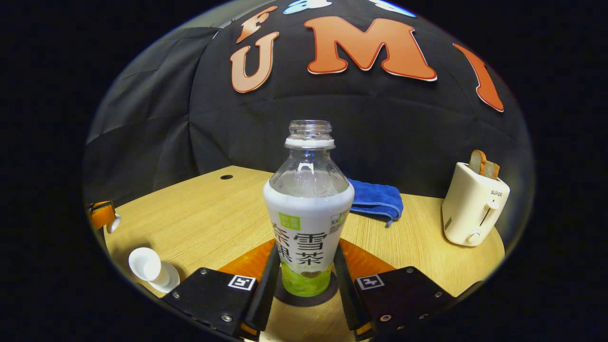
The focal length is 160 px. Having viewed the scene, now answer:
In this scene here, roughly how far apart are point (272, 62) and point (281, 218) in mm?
559

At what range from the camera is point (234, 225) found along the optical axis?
0.286 meters

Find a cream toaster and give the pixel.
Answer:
(475,204)

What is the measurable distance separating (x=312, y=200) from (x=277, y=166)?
19.87 inches

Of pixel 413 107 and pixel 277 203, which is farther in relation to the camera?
pixel 413 107

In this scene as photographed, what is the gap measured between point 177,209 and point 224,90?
57.5 cm

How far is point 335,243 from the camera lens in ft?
0.309

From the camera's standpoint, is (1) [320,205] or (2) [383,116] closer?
(1) [320,205]

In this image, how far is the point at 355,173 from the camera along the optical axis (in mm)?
428

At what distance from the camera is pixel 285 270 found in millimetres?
111

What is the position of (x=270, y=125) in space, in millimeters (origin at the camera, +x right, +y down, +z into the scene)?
(-121, -191, 481)

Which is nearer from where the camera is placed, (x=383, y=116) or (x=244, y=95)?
(x=383, y=116)

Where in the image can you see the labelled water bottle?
[308,223]

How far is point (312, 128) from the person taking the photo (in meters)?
0.083

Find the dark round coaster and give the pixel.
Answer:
(327, 294)

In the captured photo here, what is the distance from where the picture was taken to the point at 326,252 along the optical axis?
91 mm

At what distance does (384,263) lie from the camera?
0.273 ft

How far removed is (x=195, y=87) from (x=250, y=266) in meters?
1.004

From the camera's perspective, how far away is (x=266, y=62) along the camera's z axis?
15.10 inches

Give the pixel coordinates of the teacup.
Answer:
[147,266]

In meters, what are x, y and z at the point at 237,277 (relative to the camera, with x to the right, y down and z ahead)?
(-0.041, 0.071, 0.065)
